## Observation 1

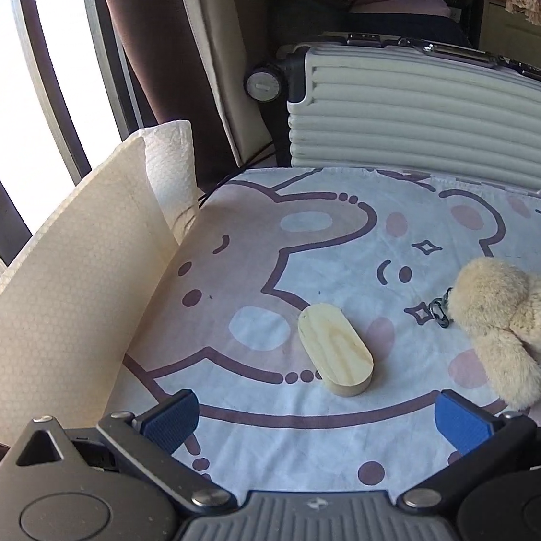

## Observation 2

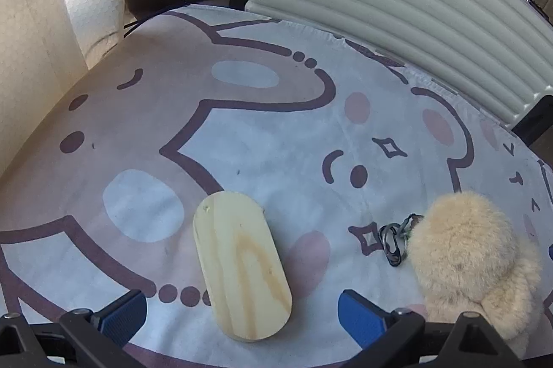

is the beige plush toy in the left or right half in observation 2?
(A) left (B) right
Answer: (B)
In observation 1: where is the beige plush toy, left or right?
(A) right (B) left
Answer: (A)
